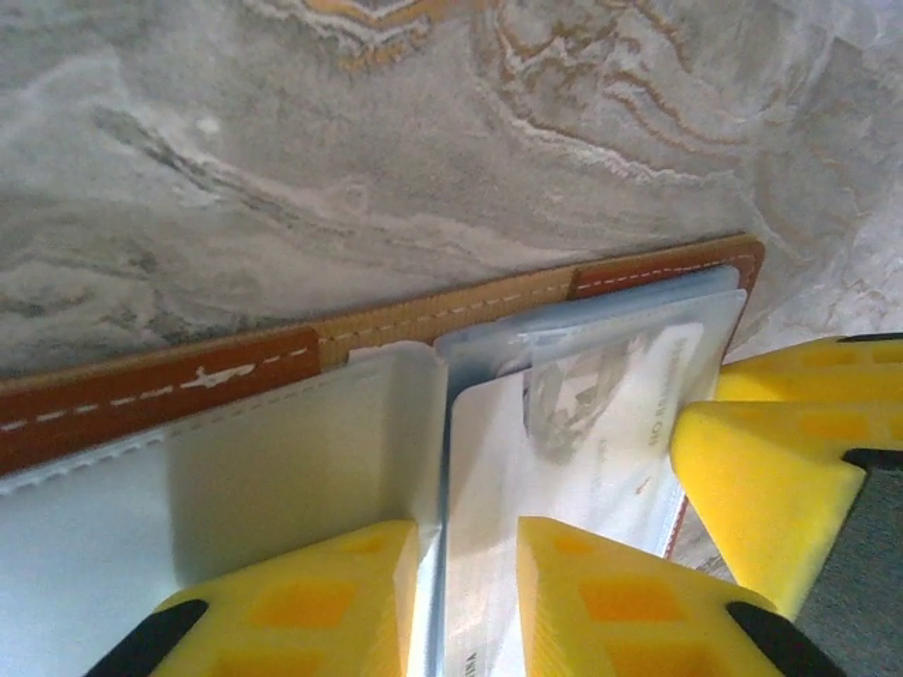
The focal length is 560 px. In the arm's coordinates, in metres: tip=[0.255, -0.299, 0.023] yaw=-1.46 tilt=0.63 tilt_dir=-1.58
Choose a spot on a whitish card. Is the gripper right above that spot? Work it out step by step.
Whitish card: at (593, 409)
Spot straight below the gripper: (466, 547)
Gap right in the image ≈ 0.028 m
Gap up in the image ≈ 0.017 m
Image right, in the arm's axes = (cos(yaw), sin(yaw)) = (cos(-1.46), sin(-1.46)) = (0.111, -0.994)
Image up, in the arm's axes = (-sin(yaw), cos(yaw)) = (0.994, 0.111)
Move = gap right × image right + gap up × image up = 0.028 × (0.111, -0.994) + 0.017 × (0.994, 0.111) = (0.020, -0.026) m
Goal = tip + move = (0.255, -0.299) + (0.020, -0.026) = (0.275, -0.325) m
Length of the move = √(0.020² + (-0.026)²) = 0.033 m
Lined up (within 0.02 m)? 0.033 ≥ 0.02, so no
